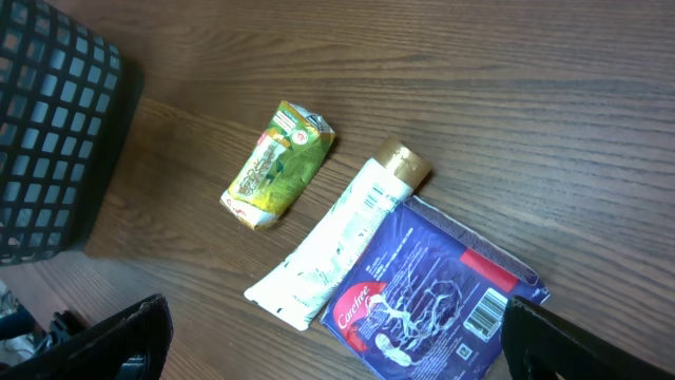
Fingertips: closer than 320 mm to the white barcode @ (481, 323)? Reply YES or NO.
YES
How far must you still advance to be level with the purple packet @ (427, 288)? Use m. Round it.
0.12 m
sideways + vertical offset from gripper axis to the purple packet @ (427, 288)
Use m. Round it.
Right: 0.07 m; down: 0.10 m
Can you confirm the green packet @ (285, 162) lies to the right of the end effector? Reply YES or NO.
NO
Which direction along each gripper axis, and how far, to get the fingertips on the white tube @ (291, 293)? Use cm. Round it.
Left: 4 cm; down: 15 cm; forward: 18 cm
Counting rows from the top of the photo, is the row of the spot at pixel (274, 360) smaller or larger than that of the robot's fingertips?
Larger
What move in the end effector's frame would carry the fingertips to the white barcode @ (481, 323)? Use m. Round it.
Right: 0.10 m; down: 0.11 m; forward: 0.10 m
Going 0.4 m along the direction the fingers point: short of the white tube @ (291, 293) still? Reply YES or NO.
NO
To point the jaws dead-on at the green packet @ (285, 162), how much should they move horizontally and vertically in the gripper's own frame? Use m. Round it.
Left: 0.05 m; down: 0.05 m
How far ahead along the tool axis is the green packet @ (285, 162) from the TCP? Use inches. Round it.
10 in
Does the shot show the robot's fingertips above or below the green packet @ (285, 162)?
Below
